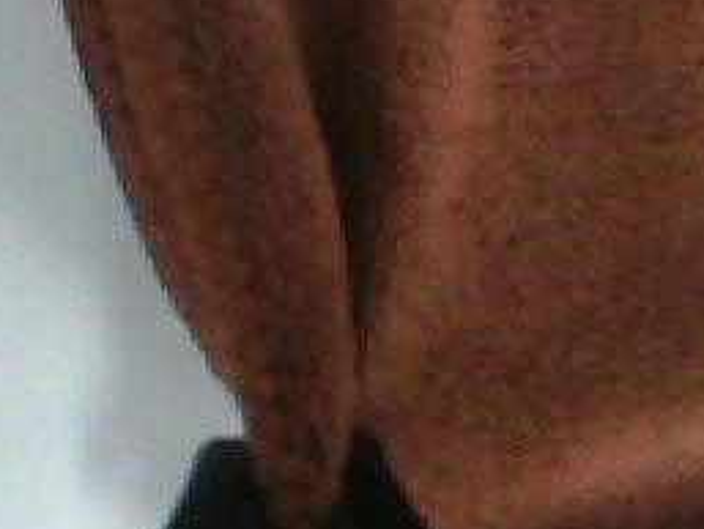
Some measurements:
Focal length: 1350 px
<question>Estimate the distance between the camera and the spot at pixel <464, 4>.</question>
<answer>0.124 m</answer>
<question>Tell me the distance from the camera to the cloth located at <614, 132>.</question>
<answer>0.135 m</answer>
